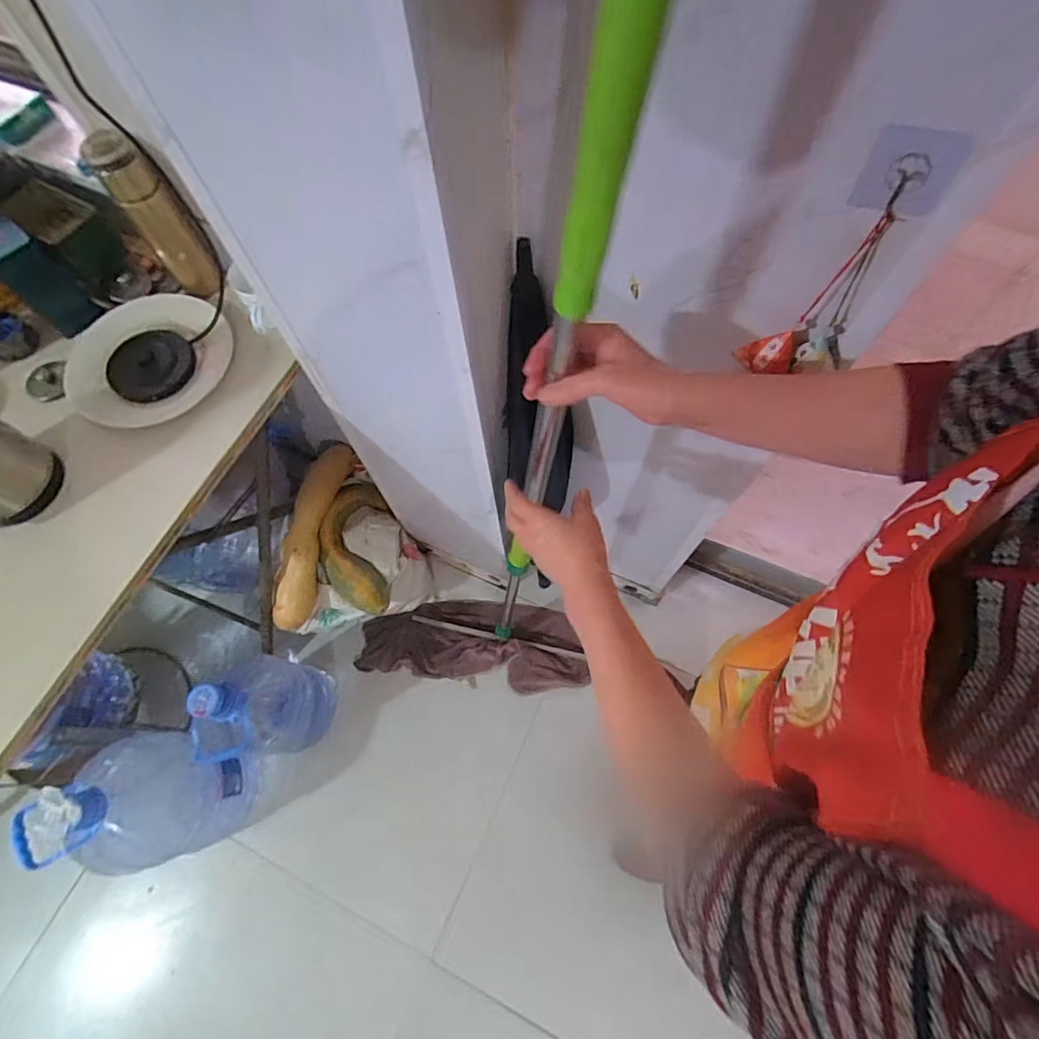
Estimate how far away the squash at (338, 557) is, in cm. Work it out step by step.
Opposite edges: (362, 481), (363, 613)
Actual size ≈ 32.7 cm
Size in pixels = √((363 − 362)² + (613 − 481)²) = 132 px
Focal length ≈ 530 px
Distance = focal length × actual size / size in pixels = 530 × 32.7 / 132 = 131.3 cm
